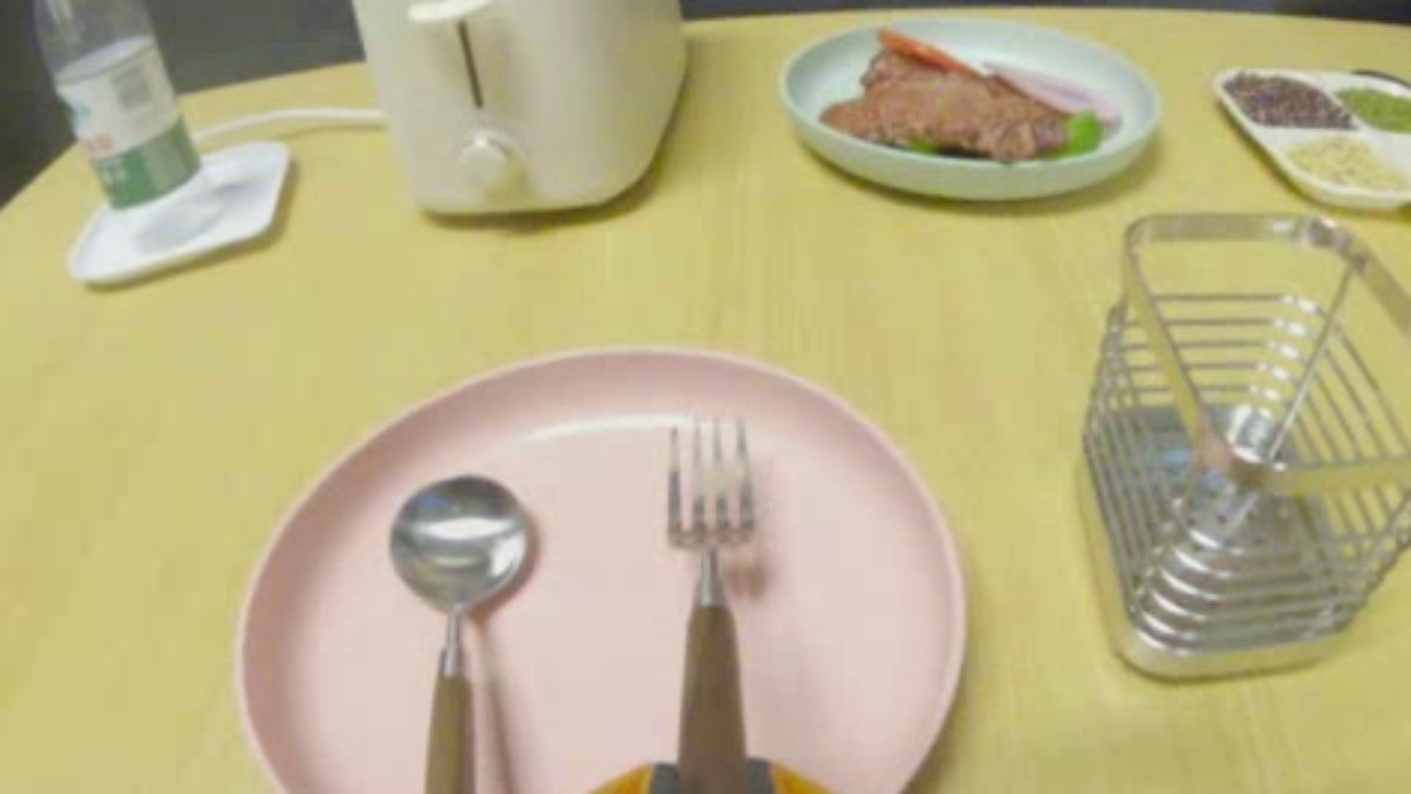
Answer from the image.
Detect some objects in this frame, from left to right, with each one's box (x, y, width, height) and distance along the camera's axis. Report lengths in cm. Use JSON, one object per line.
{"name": "white coaster", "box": [69, 140, 223, 147], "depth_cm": 56.2}
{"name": "white divided dish", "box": [782, 15, 381, 188], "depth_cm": 55.9}
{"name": "cooked meat", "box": [820, 51, 248, 110], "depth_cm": 47.3}

